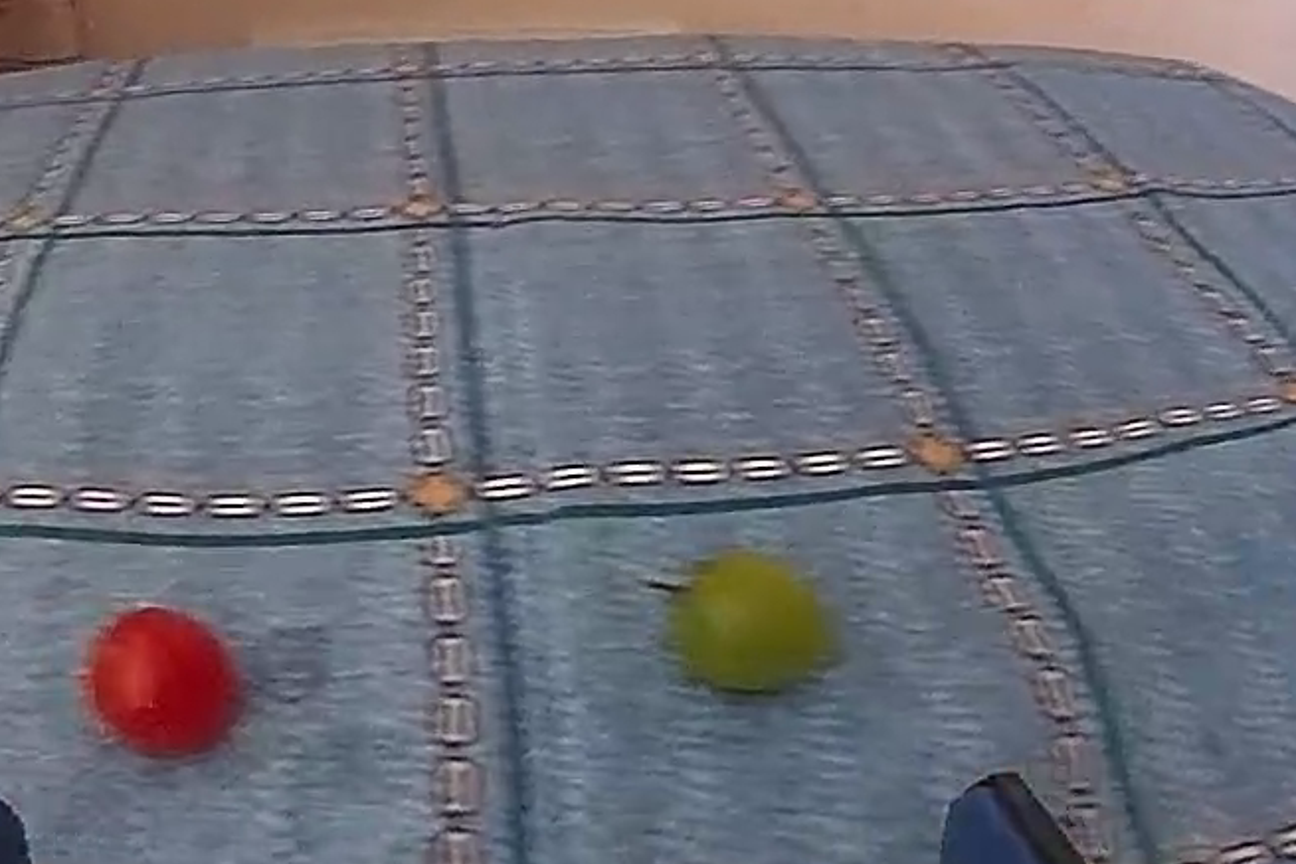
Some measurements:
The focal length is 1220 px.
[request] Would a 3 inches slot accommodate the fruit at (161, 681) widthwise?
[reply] Yes
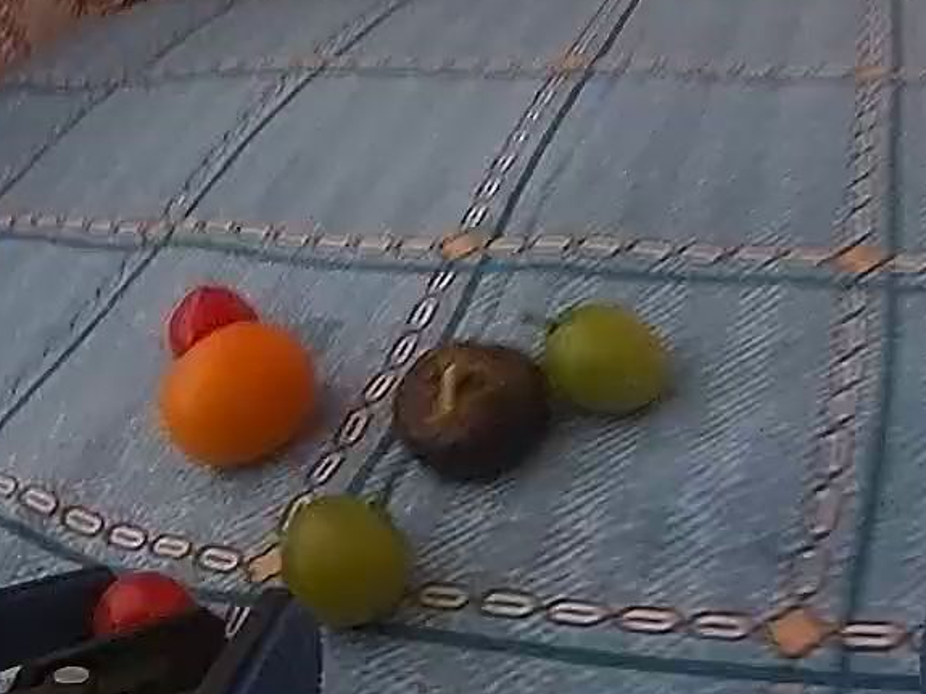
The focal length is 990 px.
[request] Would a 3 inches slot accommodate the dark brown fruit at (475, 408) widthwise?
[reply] Yes
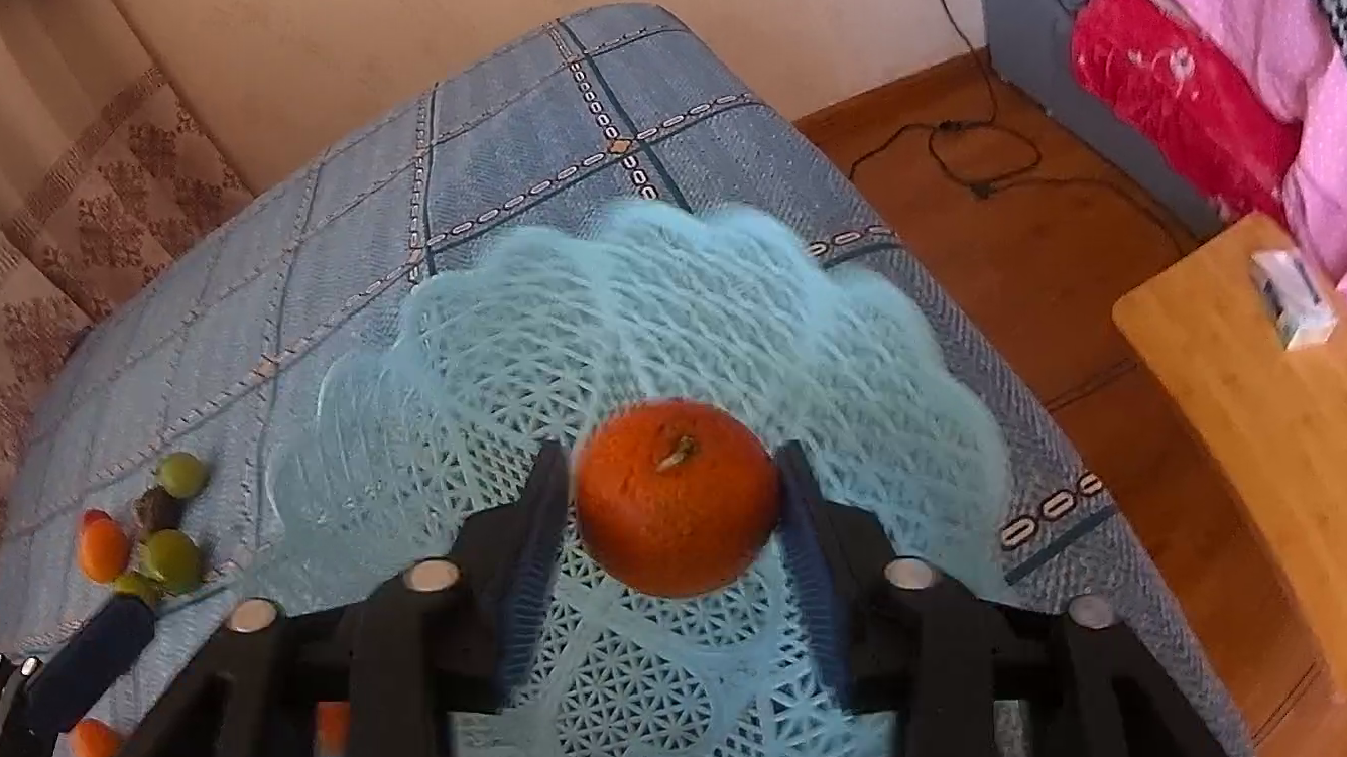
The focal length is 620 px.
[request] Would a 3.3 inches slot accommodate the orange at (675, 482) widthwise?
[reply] Yes
